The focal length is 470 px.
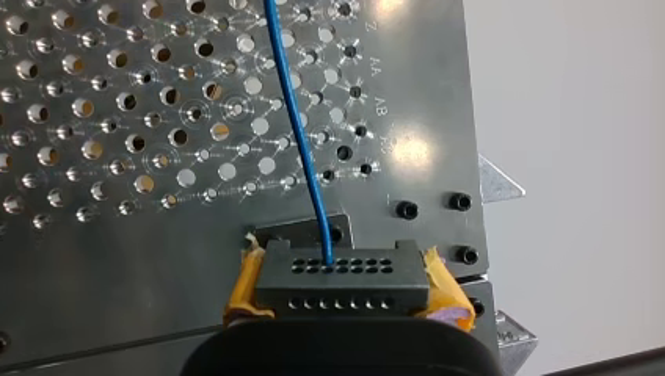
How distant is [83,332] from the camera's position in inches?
9.32

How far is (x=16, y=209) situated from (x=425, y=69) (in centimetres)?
21.2

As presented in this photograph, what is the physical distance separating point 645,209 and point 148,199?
0.308m

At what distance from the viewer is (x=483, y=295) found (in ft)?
0.866

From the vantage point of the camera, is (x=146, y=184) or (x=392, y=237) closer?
(x=146, y=184)

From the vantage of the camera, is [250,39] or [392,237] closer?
[250,39]

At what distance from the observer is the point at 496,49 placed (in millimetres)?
277

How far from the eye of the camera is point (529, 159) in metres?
0.294

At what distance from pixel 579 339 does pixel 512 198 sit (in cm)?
12.5

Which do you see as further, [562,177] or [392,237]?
[562,177]

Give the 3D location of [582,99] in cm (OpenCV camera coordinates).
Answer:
(15.3, -6.3, 29.2)

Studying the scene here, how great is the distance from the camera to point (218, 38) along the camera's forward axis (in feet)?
0.748

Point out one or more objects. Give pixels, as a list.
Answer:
- black connector (342, 276)

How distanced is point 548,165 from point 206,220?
8.23 inches

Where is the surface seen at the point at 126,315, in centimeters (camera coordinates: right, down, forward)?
(-10.5, 5.8, 23.9)

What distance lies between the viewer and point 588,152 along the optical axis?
0.299 meters

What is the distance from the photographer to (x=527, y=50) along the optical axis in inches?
11.03

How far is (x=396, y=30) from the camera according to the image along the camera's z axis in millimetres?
240
